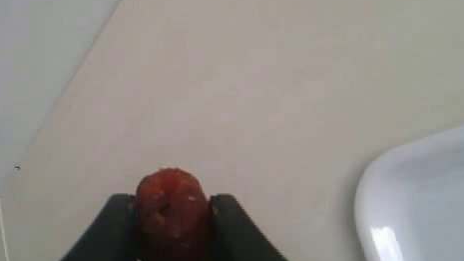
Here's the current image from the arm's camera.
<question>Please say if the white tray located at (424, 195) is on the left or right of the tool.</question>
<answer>Right</answer>
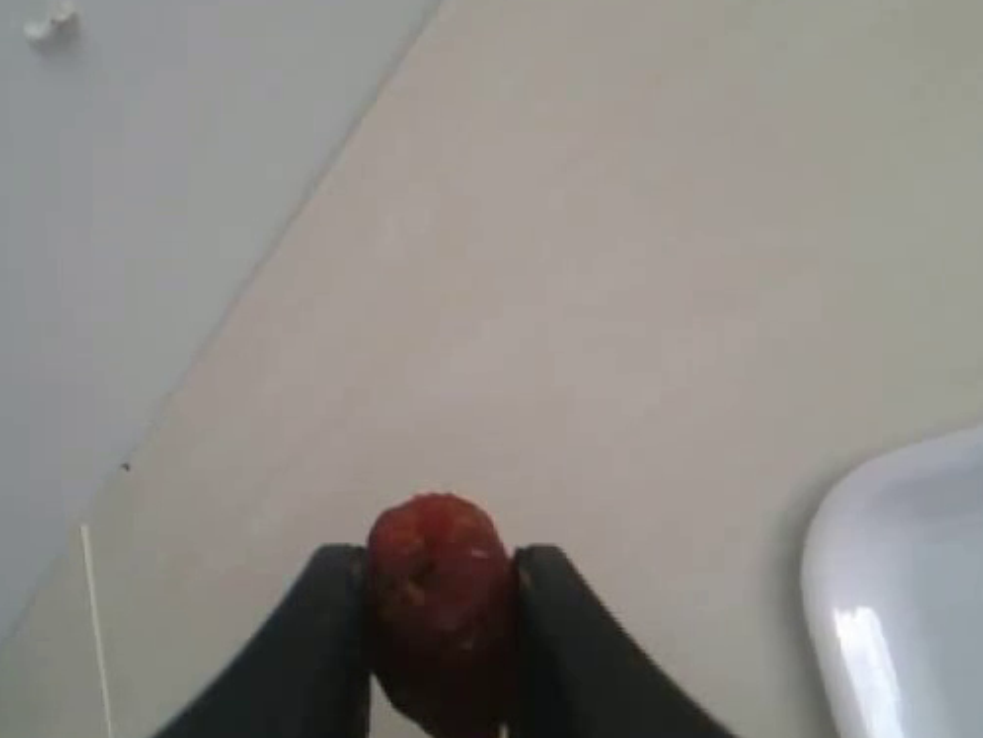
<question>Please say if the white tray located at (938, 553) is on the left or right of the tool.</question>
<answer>Right</answer>
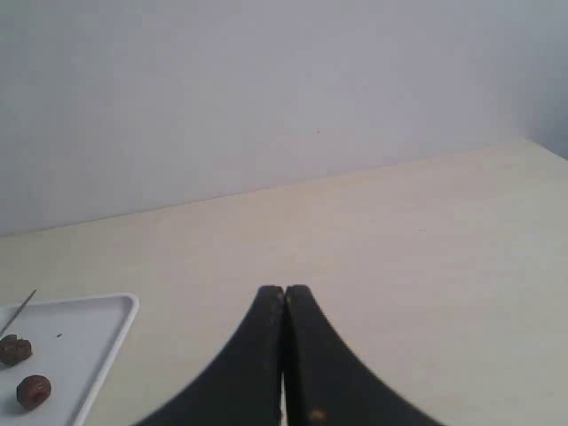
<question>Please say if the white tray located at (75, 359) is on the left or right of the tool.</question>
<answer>Left</answer>
